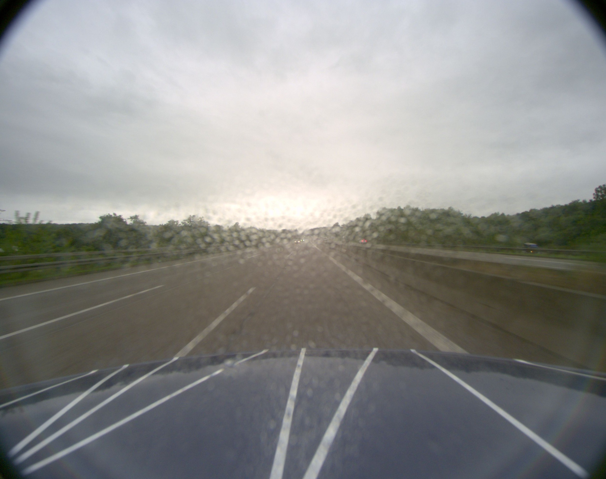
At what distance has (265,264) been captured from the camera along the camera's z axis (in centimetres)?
1471

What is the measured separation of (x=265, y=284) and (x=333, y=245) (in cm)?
2597

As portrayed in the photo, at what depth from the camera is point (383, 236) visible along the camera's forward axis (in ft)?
235

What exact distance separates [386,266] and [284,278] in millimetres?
4211

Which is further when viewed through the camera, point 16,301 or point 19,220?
point 19,220

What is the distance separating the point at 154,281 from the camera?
953 cm

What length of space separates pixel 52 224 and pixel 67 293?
18.7m

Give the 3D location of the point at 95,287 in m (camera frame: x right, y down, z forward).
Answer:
(-8.58, 1.85, 8.75)

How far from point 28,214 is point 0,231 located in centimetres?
205

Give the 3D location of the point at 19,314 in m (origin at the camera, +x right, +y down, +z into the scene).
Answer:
(-7.26, 1.85, 5.42)

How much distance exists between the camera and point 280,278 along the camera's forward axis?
30.1 ft

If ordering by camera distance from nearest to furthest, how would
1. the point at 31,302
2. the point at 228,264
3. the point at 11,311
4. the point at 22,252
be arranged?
1. the point at 11,311
2. the point at 31,302
3. the point at 228,264
4. the point at 22,252

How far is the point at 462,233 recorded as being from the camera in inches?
2730

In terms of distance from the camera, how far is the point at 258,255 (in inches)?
927

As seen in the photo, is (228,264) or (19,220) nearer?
(228,264)

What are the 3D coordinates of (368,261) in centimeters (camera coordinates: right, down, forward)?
(351, 108, 1159)

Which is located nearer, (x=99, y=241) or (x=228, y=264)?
(x=228, y=264)

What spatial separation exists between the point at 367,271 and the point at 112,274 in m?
14.1

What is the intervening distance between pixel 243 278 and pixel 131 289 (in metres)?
4.09

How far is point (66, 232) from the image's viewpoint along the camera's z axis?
244ft

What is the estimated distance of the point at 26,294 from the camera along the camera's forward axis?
7.67 metres

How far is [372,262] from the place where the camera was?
10.7 m

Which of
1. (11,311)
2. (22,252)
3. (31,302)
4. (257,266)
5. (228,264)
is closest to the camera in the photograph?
(11,311)
